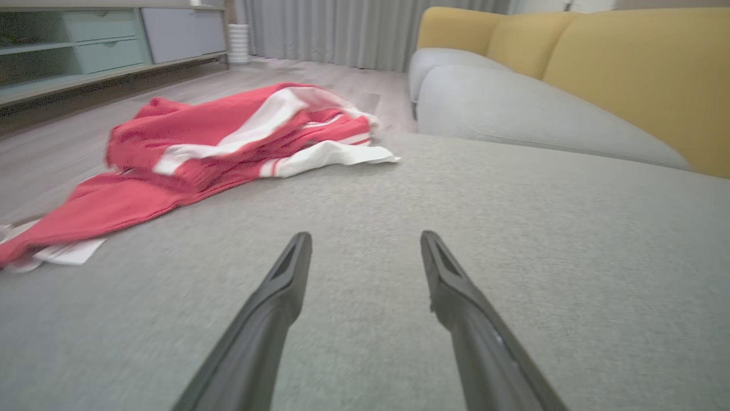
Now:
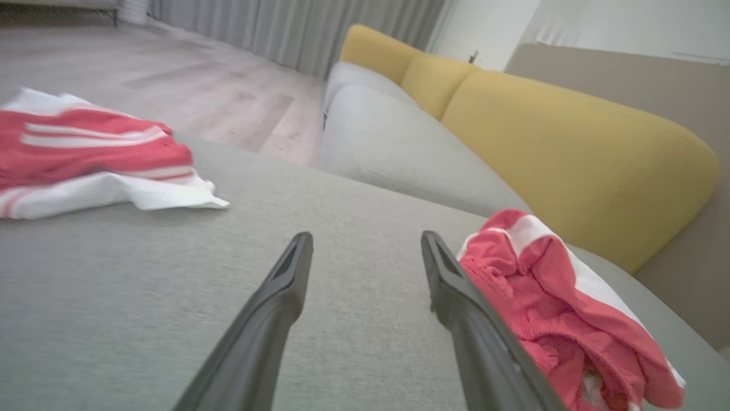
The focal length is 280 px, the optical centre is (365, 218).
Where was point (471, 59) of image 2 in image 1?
[567, 7]
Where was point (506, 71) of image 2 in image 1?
[614, 8]
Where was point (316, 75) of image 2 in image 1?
[395, 70]
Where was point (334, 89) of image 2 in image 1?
[420, 76]
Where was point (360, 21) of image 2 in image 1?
[432, 5]
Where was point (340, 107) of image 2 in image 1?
[434, 89]
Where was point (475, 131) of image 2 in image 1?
[588, 82]
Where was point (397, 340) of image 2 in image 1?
[577, 242]
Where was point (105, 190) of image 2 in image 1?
[324, 154]
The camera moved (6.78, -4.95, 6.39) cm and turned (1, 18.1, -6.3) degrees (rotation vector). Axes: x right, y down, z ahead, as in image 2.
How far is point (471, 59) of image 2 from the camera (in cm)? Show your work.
Match in image 1: (567, 7)
Lens distortion: too large to triangulate
Depth by eye ≈ 213.3 cm
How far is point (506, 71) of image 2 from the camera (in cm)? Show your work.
Match in image 1: (614, 8)
Lens distortion: too large to triangulate
Depth by eye ≈ 168.4 cm
